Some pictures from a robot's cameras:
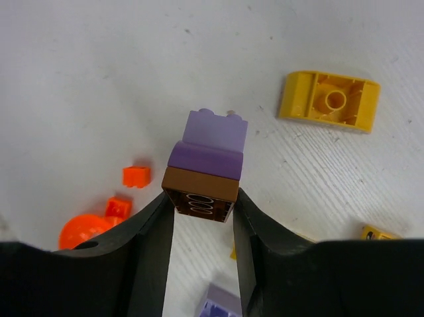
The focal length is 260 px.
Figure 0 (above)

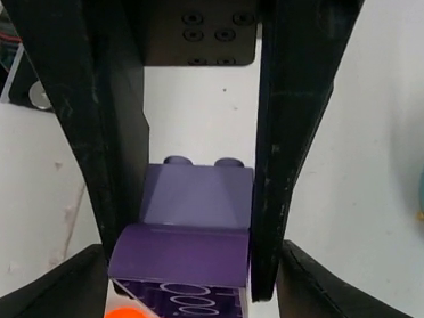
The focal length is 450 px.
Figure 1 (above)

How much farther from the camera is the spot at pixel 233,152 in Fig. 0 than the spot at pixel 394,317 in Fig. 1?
1.7 in

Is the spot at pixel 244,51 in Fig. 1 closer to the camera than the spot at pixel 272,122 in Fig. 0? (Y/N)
Y

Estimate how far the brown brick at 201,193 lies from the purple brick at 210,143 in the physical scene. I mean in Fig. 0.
around 1.3 in

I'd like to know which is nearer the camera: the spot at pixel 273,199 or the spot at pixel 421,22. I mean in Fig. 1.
the spot at pixel 273,199

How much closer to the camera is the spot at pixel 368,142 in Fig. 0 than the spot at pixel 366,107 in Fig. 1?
10.4 in

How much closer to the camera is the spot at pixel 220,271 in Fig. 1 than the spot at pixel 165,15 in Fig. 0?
3.7 in

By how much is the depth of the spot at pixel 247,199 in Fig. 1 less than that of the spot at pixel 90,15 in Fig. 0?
3.1 in

